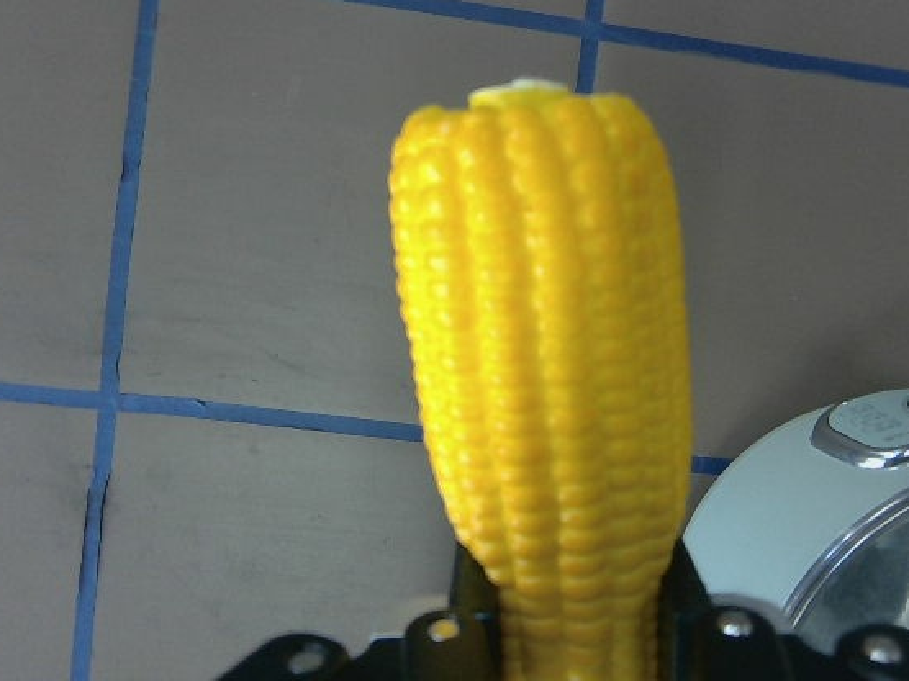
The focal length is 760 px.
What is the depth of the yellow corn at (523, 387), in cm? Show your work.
Actual size ≈ 4.6 cm
Edge pixels: (416, 397), (690, 372)
Size in the image = √((690 − 416)² + (397 − 372)²) = 275 px
Distance = focal length × actual size / size in the image = 760 × 4.6 / 275 = 12.7 cm
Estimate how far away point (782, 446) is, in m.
0.39
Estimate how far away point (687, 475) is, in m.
0.13
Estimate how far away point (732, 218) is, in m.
0.44
